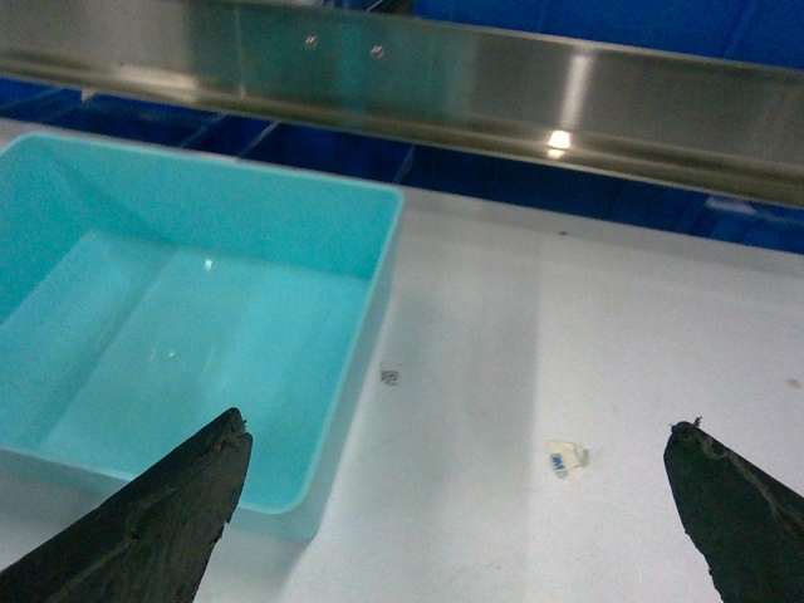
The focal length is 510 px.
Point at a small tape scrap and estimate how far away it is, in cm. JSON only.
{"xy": [567, 456], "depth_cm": 35.0}
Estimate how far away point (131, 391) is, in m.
0.376
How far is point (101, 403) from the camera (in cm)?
36.8
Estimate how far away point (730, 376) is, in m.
0.404
